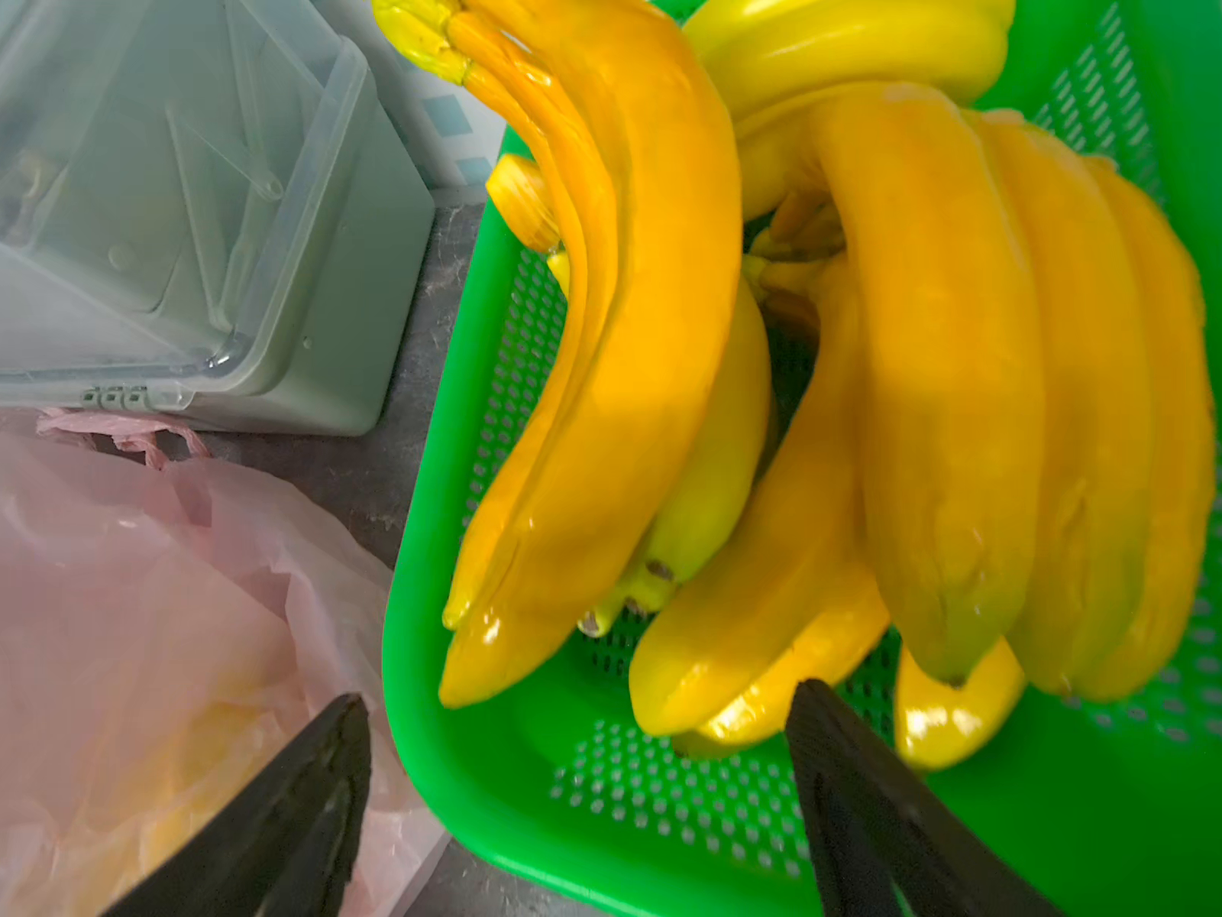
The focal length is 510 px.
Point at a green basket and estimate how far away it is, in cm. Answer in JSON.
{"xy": [1146, 800], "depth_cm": 14.5}
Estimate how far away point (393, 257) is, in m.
0.354
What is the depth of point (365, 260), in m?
0.326
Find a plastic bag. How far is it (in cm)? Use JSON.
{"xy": [113, 622], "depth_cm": 20.6}
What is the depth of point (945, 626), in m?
0.121
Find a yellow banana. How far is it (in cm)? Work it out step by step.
Pixel: (1085, 587)
Opposite edges: (1052, 137), (1089, 664)
Apparent size = √((1089 − 1052)² + (664 − 137)²) = 528 px
True size ≈ 13.4 cm
Depth = focal length × true size / apparent size = 510 × 13.4 / 528 = 12.9 cm
